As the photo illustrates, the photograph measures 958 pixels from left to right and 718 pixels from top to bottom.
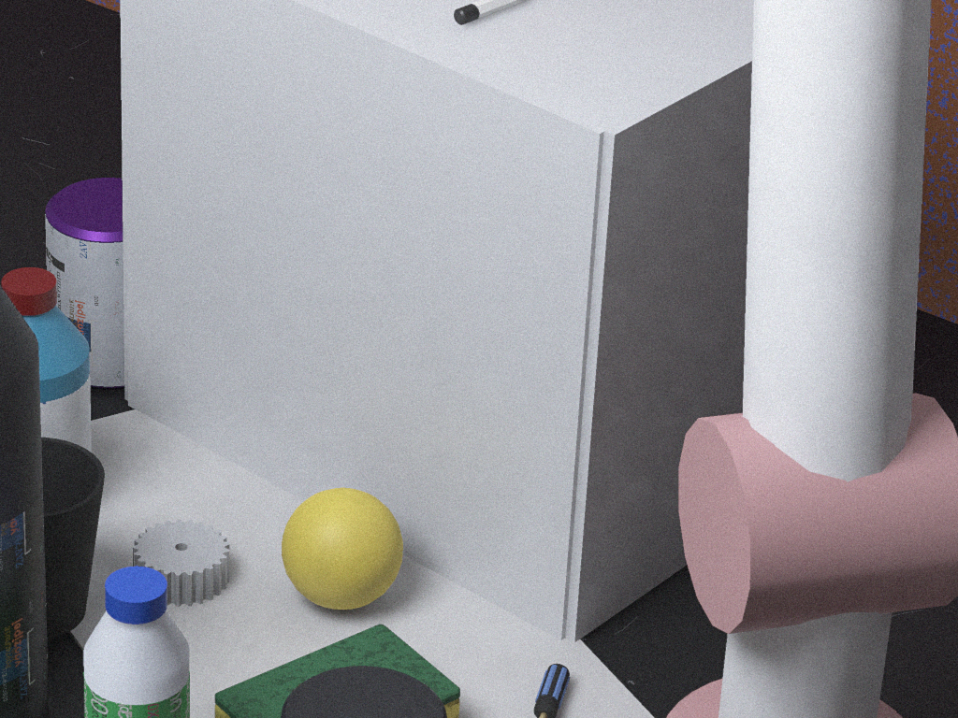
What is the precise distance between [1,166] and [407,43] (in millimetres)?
589

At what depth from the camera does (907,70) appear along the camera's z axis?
1484 mm

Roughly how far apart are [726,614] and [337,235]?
1.136ft

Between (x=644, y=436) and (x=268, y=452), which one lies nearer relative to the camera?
(x=644, y=436)

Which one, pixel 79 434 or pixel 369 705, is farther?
pixel 79 434

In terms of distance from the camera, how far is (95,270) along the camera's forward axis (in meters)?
1.943

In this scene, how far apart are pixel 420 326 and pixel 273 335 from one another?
0.392 feet

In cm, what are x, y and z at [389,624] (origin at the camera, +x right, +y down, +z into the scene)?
(-4.9, 14.5, 180.3)

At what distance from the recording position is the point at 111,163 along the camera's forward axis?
7.319 feet

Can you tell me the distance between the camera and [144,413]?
196.7 centimetres

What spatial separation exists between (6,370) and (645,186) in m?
0.339

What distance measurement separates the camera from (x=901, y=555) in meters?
1.555

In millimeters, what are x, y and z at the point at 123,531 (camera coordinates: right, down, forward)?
(-201, 98, 1864)

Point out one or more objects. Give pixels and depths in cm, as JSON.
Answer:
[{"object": "gear", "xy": [185, 559], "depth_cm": 180.8}, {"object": "bottle", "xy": [137, 653], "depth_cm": 159.7}]

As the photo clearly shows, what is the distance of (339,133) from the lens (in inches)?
69.16

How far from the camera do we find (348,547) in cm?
177.0

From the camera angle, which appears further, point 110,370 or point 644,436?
point 110,370

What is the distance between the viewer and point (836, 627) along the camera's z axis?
1.584 meters
